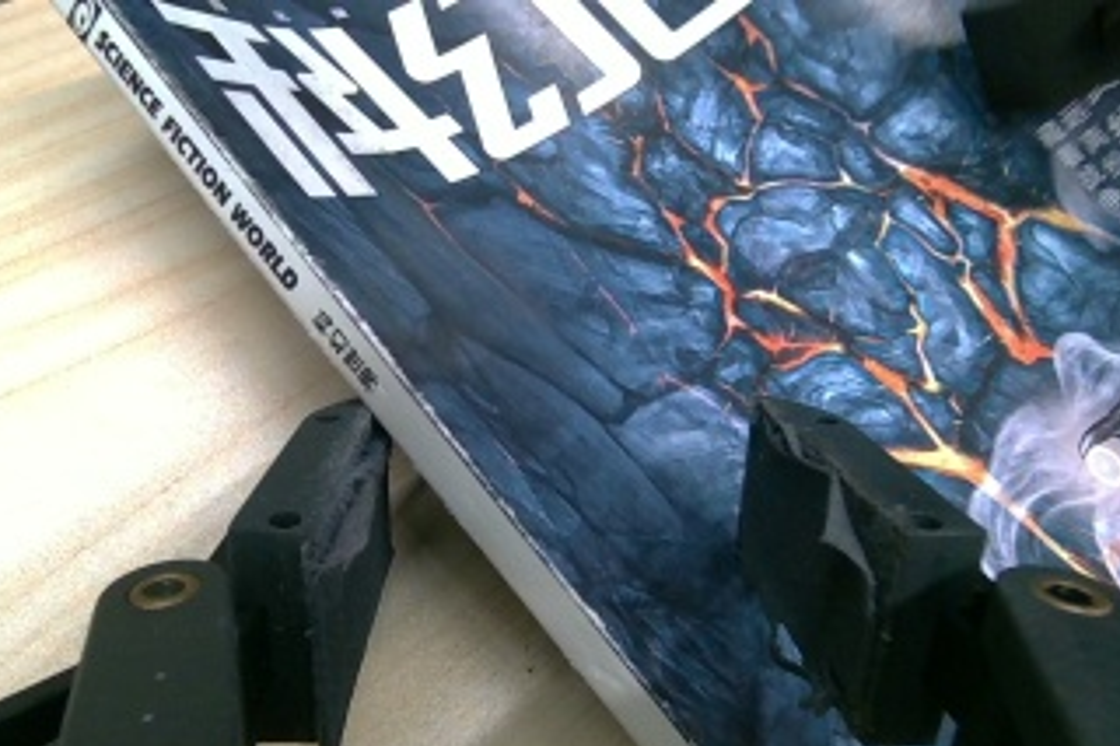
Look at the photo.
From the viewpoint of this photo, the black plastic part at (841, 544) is 7.7 centimeters away.
